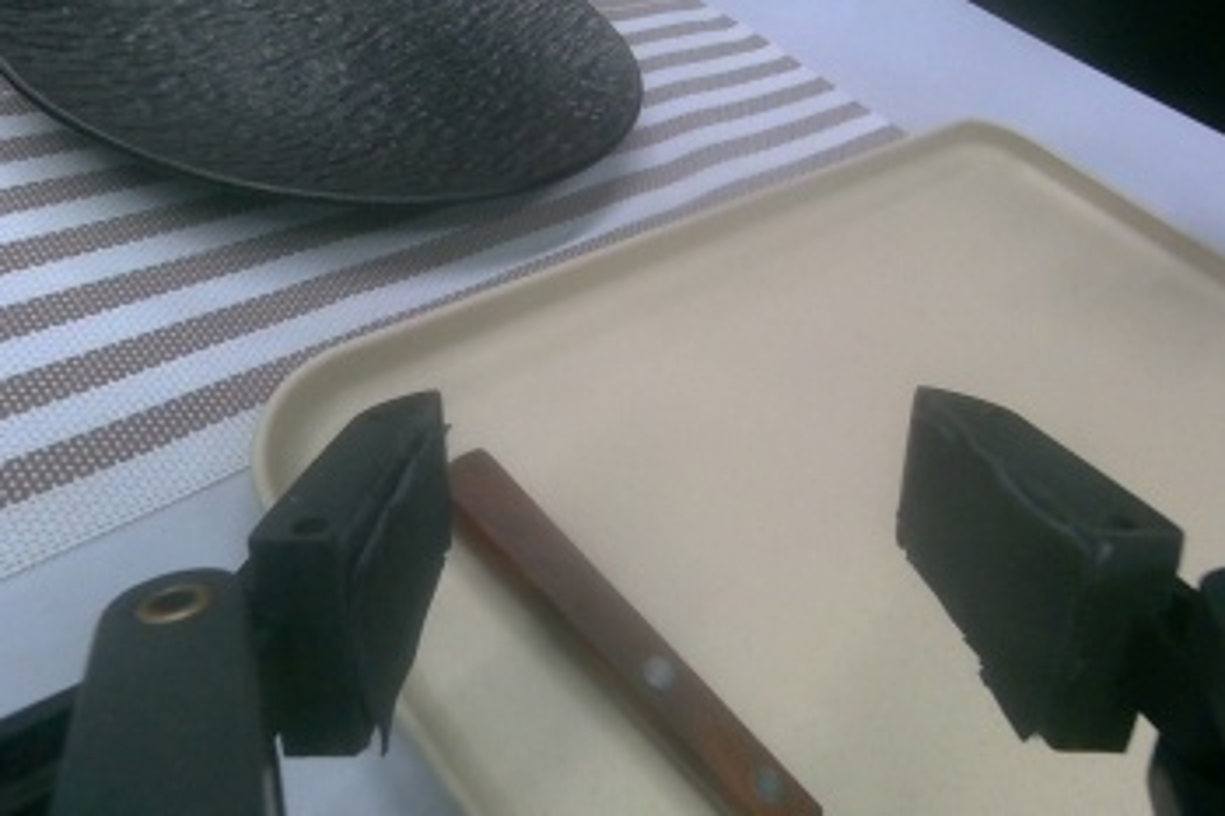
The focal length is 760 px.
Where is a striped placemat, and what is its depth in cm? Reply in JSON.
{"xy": [99, 299], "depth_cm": 18.6}
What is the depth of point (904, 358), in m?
0.24
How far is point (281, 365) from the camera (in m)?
0.19
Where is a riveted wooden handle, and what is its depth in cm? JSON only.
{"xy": [505, 527], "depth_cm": 15.7}
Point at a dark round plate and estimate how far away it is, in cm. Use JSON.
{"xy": [337, 89], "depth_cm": 26.0}
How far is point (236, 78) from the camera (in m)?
0.25
